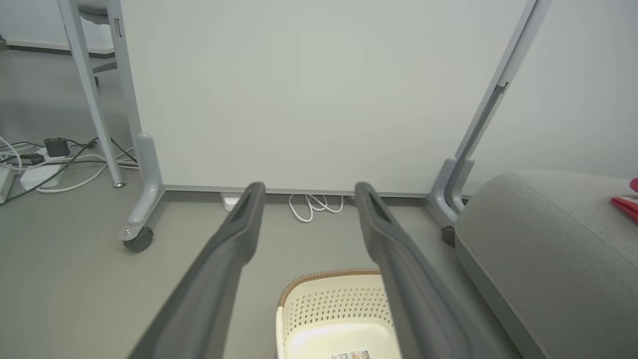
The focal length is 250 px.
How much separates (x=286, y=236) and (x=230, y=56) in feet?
1.649

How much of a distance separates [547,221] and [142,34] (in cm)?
91.5

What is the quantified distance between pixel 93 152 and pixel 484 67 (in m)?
1.354

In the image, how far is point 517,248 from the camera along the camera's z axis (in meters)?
0.492

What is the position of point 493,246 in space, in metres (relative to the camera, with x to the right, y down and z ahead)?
(0.407, 0.173, 0.550)

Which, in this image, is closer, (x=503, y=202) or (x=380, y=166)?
(x=503, y=202)

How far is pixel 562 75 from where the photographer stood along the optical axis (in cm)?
71.0

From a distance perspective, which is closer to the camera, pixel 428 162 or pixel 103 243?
pixel 103 243

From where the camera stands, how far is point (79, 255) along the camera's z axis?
565 millimetres

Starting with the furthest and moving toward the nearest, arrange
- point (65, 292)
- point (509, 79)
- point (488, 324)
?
point (509, 79)
point (488, 324)
point (65, 292)

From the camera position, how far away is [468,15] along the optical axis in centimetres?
58.9

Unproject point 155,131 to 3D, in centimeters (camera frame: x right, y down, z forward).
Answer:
(-42.4, -10.5, 62.7)

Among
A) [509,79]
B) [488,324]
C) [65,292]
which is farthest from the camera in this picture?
[509,79]

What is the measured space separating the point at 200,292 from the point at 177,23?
0.632 metres

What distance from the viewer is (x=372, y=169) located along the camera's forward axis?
2.631 ft

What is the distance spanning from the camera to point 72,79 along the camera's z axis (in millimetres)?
1505

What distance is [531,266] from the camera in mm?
460

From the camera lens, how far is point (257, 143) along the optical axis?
68.9 centimetres

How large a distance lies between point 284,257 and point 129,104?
548mm

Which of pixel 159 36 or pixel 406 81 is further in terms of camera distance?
pixel 406 81

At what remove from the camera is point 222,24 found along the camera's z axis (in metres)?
0.525

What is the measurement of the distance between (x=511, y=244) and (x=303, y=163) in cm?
54.8

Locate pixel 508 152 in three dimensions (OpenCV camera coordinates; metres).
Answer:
(0.681, -0.067, 0.852)
